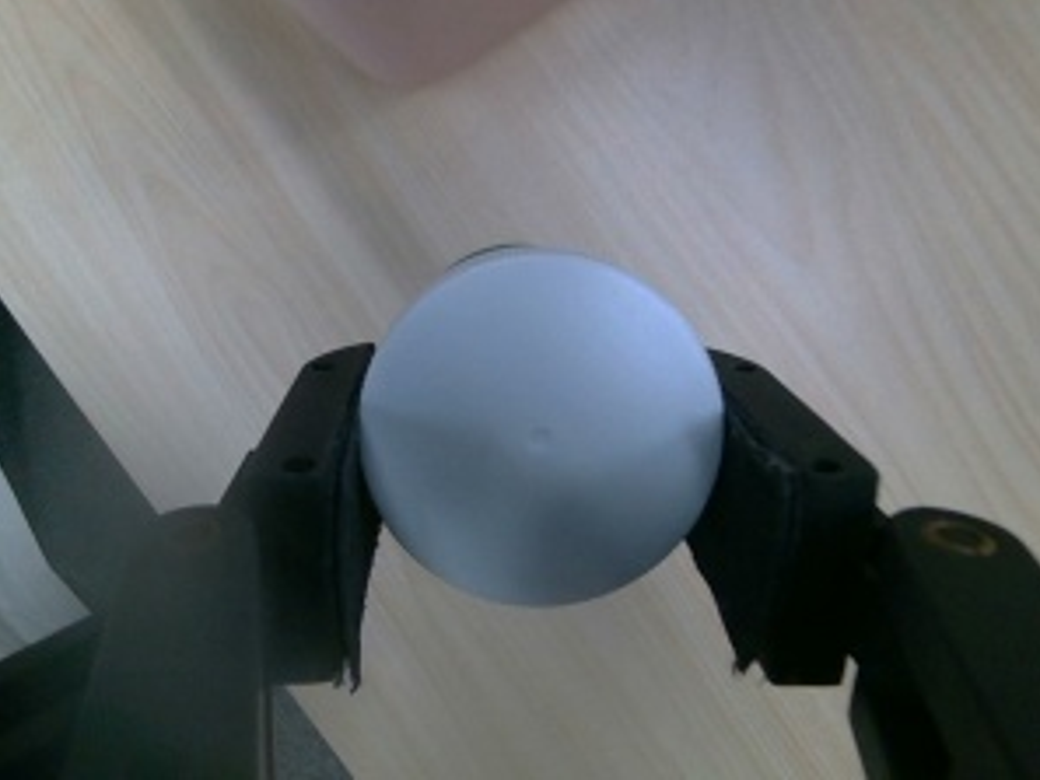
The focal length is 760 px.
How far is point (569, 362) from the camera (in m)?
0.08
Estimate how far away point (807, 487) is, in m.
0.07
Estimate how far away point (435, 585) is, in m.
0.28
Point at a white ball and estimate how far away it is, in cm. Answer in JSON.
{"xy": [541, 449], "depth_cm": 8.4}
